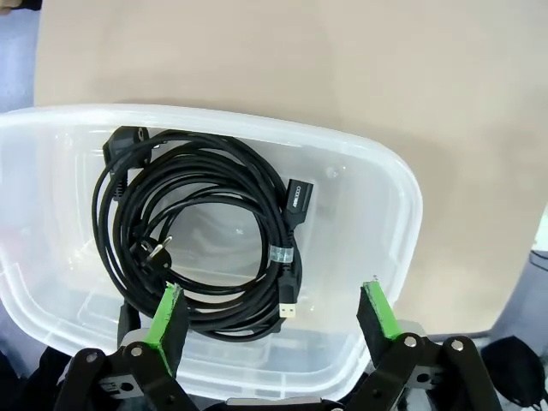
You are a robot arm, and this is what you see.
From this vantage point, how far off is the spot at pixel (502, 308) (mm)? Return JSON.
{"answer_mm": 323}
Is the spot at pixel (114, 121) or is the spot at pixel (228, 308) the farther one from the camera? Return JSON.
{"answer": "spot at pixel (228, 308)"}
I'm trying to figure out if the spot at pixel (391, 247) or the spot at pixel (251, 378) is closer to the camera. Which? Return JSON.
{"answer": "spot at pixel (391, 247)"}
please estimate depth for the spot at pixel (482, 128)
[mm] Return JSON.
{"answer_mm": 246}
